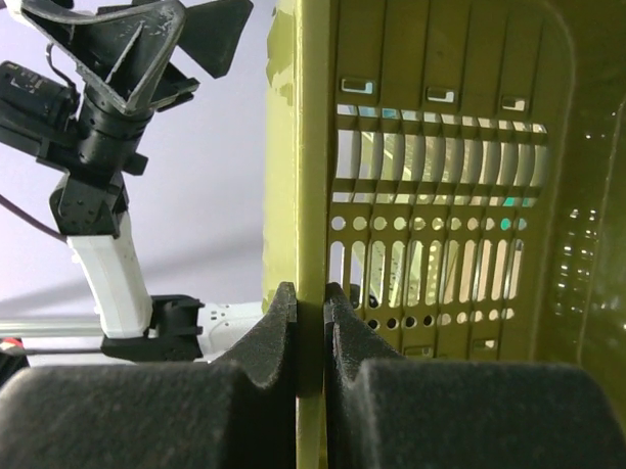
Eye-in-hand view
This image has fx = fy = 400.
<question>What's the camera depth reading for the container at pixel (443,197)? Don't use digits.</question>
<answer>Twenty-nine centimetres</answer>
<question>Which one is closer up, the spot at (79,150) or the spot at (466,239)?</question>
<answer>The spot at (466,239)</answer>
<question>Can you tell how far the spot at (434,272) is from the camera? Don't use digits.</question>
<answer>Twenty-nine centimetres</answer>
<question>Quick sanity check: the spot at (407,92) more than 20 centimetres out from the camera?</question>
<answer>Yes</answer>
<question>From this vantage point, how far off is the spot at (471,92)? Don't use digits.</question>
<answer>Twenty-eight centimetres</answer>
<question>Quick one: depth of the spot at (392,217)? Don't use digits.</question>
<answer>Twenty-eight centimetres</answer>
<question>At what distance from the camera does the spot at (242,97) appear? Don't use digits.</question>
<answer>Seventy-three centimetres</answer>
